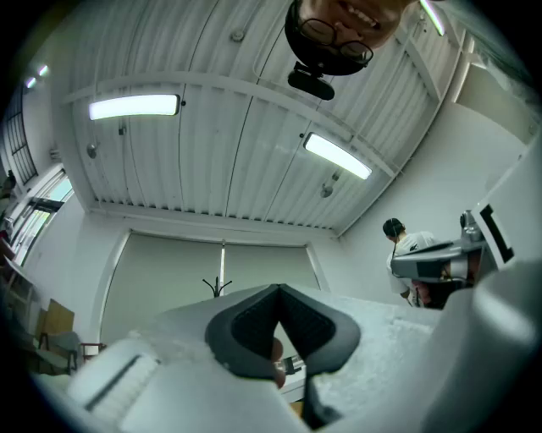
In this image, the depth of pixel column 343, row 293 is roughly 1.949 m.
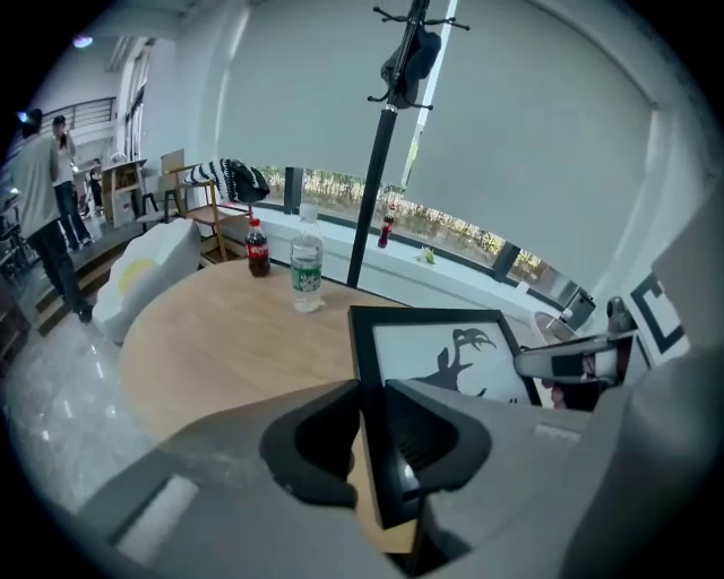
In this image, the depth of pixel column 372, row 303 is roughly 0.441 m.
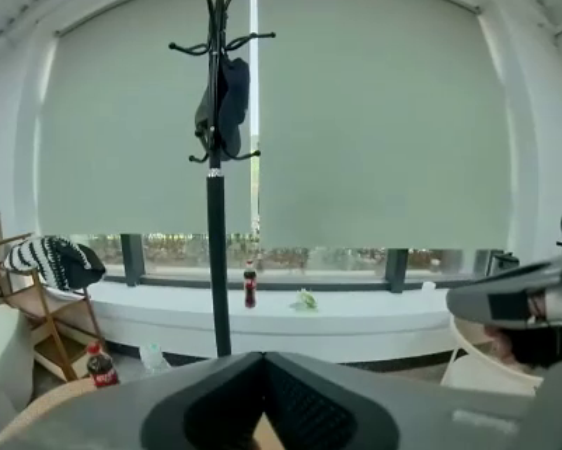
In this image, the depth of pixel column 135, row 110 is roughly 0.975 m.
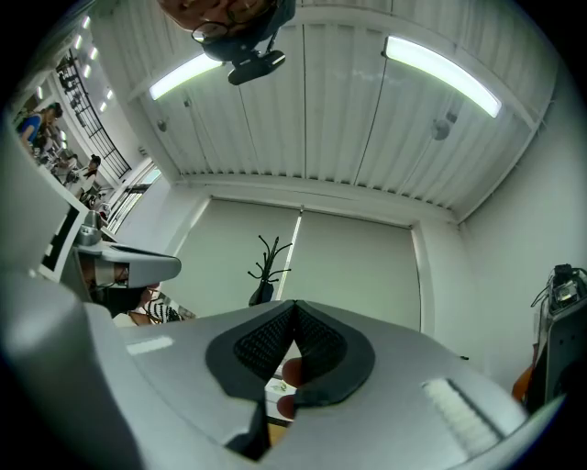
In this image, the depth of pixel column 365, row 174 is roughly 1.617 m.
